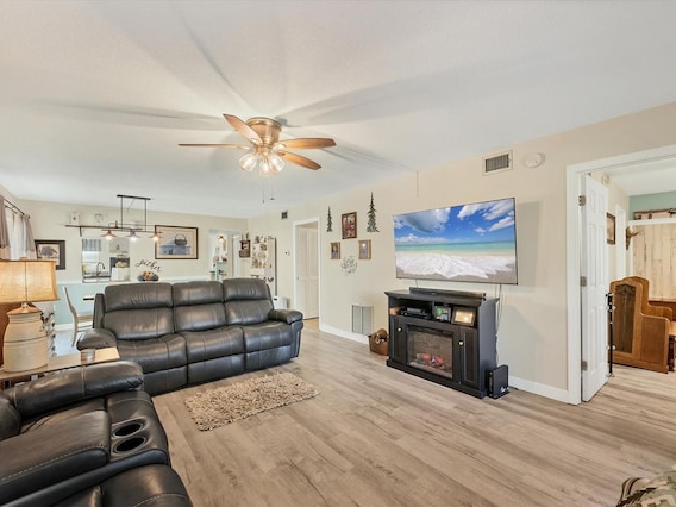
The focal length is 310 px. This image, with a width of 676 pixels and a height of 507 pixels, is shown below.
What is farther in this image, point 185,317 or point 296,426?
point 185,317

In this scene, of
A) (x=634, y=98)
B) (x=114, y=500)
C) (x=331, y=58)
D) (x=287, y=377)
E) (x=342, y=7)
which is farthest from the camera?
(x=287, y=377)

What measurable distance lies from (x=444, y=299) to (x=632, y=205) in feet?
16.2

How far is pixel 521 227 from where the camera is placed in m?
3.16

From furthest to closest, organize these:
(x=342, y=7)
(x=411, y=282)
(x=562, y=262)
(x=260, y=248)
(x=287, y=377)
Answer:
(x=260, y=248), (x=411, y=282), (x=287, y=377), (x=562, y=262), (x=342, y=7)

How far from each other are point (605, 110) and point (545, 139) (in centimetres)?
53

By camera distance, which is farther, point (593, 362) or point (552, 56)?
point (593, 362)

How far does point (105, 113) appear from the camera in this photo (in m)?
2.43

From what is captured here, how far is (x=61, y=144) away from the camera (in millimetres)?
3072

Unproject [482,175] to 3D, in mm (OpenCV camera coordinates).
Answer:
(1587, -858, 3464)

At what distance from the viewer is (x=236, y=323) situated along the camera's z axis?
4.05 meters

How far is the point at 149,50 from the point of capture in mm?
1703

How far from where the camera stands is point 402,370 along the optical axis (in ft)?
12.1

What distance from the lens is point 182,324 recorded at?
3705 millimetres

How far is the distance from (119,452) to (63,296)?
6.70 meters

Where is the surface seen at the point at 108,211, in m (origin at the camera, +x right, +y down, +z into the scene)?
(-4.97, -0.92, 6.79)

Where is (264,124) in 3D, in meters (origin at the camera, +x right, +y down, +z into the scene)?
(-0.56, -0.99, 2.40)

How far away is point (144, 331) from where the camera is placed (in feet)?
11.4

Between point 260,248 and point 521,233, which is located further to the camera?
point 260,248

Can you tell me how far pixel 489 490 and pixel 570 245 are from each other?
7.05ft

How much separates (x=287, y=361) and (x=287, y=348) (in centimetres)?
19

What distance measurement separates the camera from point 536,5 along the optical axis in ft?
4.76

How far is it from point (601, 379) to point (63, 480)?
13.9 feet
